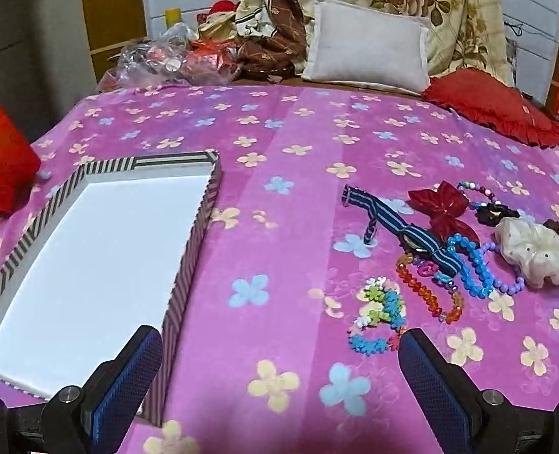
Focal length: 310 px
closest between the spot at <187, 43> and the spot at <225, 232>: the spot at <225, 232>
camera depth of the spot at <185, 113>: 61.1cm
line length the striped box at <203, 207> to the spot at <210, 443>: 22.1cm
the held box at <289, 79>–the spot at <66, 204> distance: not in this picture
